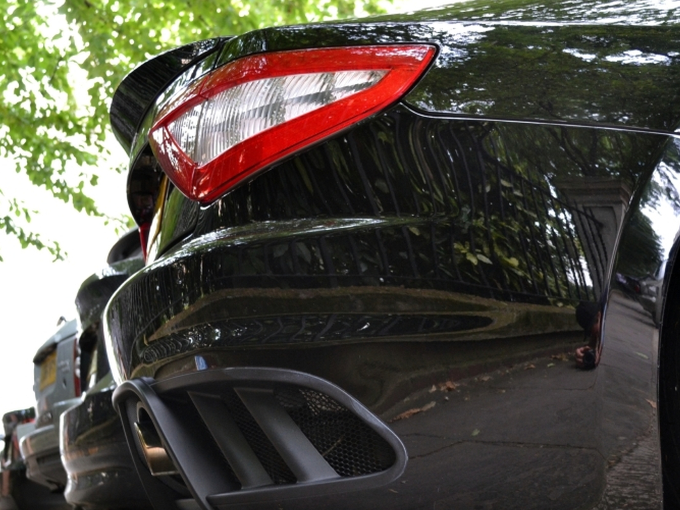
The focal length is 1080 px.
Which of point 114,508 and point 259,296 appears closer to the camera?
point 259,296

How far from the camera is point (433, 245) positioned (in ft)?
6.64

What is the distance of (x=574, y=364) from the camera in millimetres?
2006

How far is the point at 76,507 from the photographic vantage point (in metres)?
4.00

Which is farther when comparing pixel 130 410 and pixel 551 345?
pixel 130 410

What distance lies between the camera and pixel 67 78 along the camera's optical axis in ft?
30.9

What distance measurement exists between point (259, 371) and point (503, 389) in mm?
473

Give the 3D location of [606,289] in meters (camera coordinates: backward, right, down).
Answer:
(-2.02, 0.50, 0.06)

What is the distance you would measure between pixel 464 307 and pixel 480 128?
13.7 inches

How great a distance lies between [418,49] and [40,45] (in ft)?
25.4

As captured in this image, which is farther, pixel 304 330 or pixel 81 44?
pixel 81 44

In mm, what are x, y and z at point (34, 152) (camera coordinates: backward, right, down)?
(-9364, -2615, -877)

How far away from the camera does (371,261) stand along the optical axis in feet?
6.69

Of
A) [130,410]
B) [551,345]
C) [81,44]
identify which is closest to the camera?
[551,345]

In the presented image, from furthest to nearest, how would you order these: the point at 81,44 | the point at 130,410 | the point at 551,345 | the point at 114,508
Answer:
the point at 81,44, the point at 114,508, the point at 130,410, the point at 551,345

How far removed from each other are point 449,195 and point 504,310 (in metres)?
0.24

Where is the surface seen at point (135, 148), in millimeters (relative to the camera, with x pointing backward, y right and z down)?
(-2694, -505, -263)

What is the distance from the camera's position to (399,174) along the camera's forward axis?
207cm

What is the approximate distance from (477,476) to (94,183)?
8.39 metres

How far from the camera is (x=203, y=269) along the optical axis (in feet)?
7.11

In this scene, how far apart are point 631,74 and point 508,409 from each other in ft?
2.33

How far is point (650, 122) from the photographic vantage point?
209 cm

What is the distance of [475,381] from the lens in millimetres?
2024
